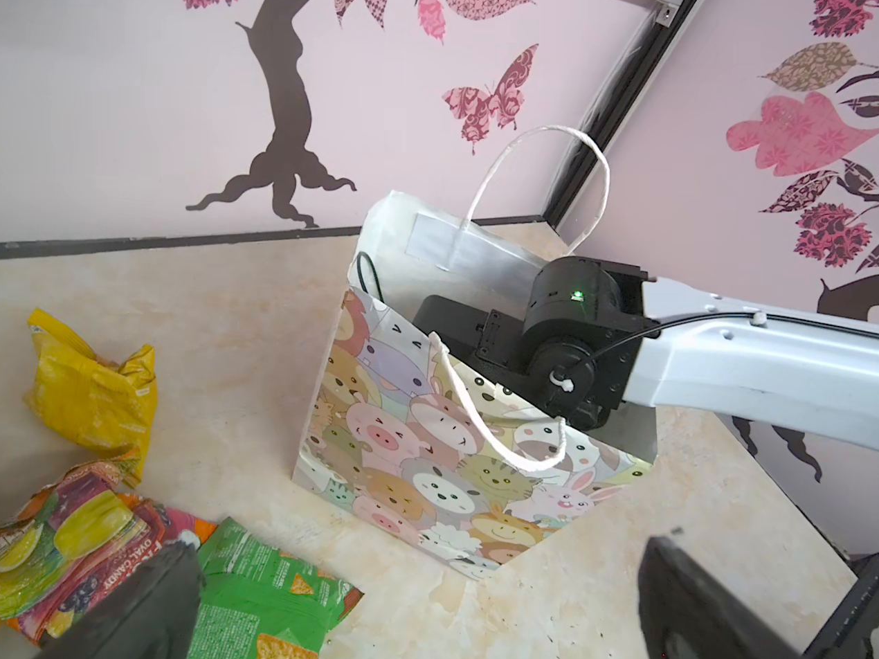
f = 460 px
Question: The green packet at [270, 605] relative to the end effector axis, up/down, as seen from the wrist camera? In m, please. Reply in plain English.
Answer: Looking through the wrist camera, the vertical separation between the gripper's forward line and the green packet at [270, 605] is 0.25 m down.

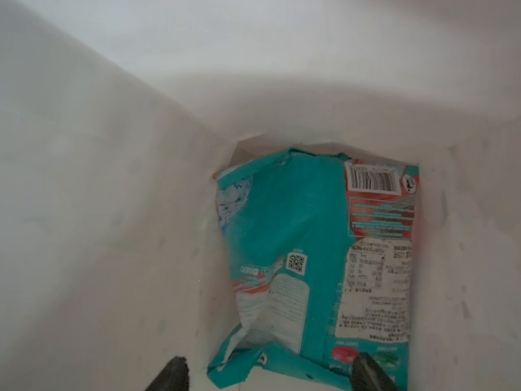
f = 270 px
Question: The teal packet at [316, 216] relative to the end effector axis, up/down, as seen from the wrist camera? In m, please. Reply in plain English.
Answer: Looking through the wrist camera, the vertical separation between the gripper's forward line and the teal packet is 0.02 m up.

